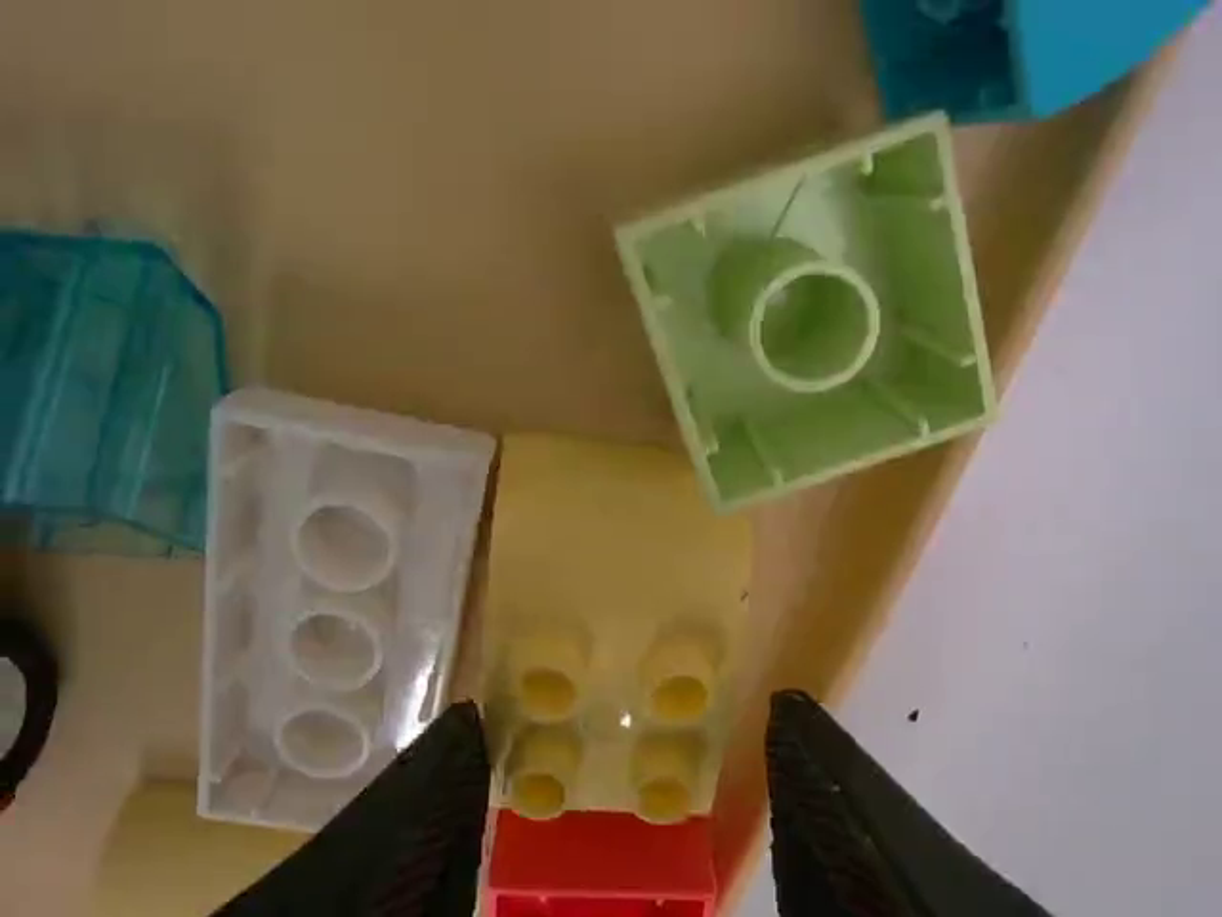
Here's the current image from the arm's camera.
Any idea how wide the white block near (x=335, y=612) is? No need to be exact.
3 cm wide.
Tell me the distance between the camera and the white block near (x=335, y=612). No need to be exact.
10 cm from the camera.
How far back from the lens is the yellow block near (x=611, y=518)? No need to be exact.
That's 9 cm.
